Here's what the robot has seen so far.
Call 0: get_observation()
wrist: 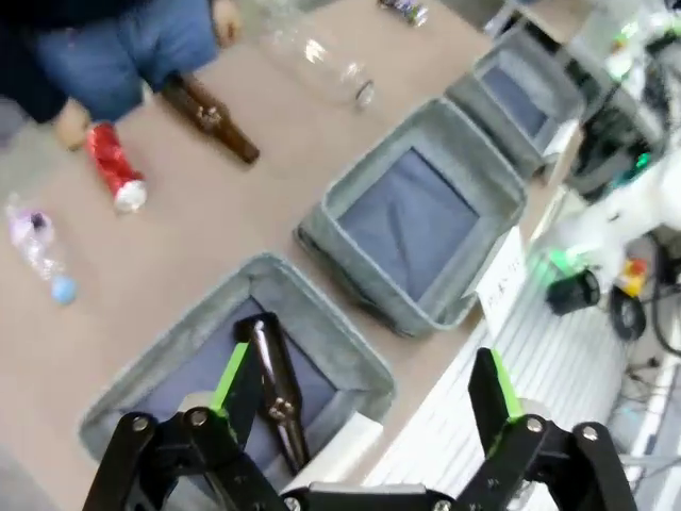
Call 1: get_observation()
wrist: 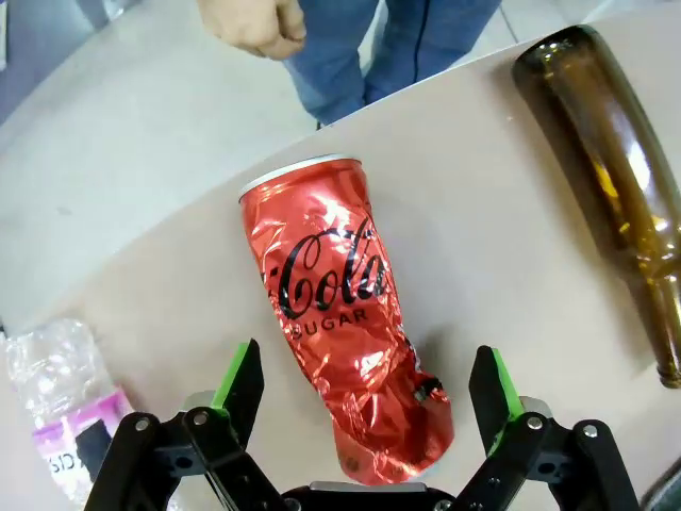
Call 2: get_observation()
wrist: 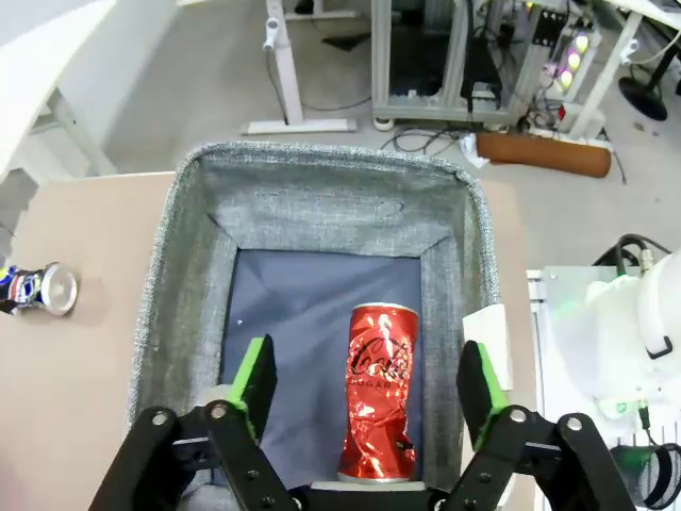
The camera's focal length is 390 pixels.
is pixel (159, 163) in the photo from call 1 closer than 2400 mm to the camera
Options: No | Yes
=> Yes
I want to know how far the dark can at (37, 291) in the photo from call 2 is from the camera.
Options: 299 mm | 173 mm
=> 299 mm
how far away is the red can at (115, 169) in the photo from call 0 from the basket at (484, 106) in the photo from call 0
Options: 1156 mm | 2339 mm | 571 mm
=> 571 mm
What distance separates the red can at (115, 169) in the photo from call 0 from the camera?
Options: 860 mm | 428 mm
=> 428 mm
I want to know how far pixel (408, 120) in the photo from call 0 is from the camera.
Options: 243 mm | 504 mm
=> 504 mm
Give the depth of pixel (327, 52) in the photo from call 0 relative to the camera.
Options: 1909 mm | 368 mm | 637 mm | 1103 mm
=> 637 mm
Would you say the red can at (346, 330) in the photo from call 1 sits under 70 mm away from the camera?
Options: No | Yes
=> No
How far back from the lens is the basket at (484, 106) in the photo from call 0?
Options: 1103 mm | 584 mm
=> 584 mm
